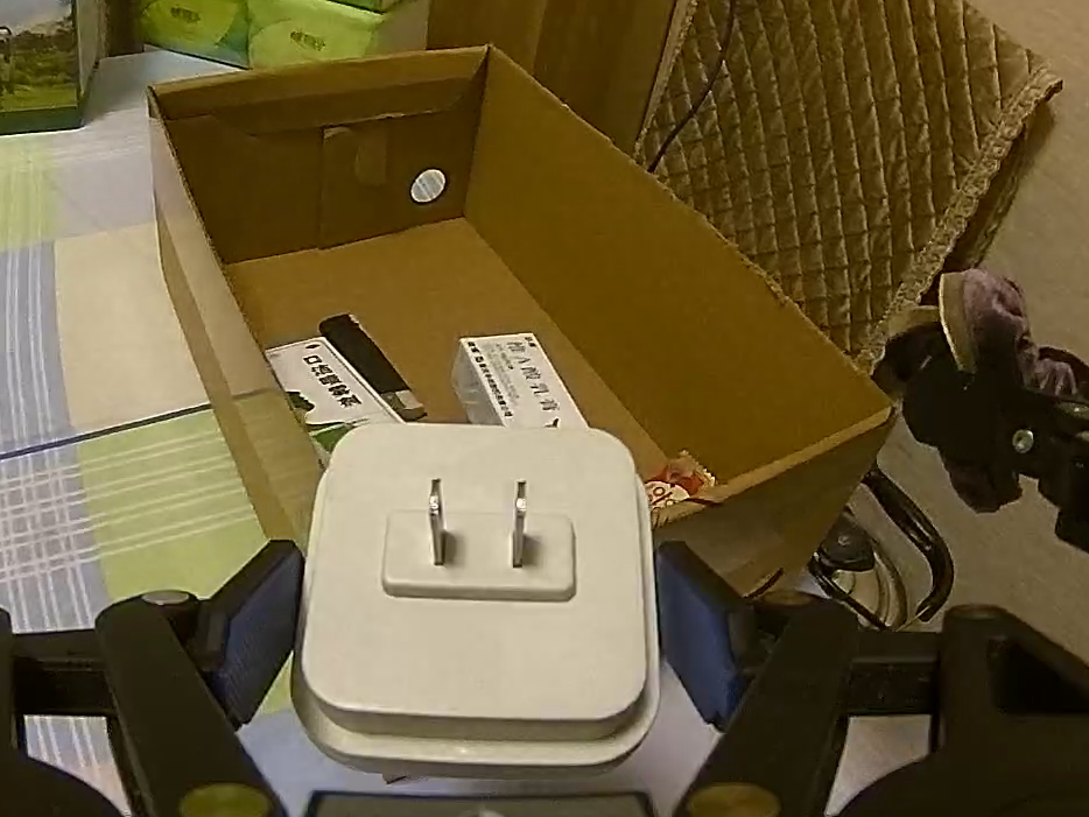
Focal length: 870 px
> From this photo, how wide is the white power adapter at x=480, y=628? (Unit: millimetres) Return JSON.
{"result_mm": 53}
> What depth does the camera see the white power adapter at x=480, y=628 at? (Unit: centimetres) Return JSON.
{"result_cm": 12.3}
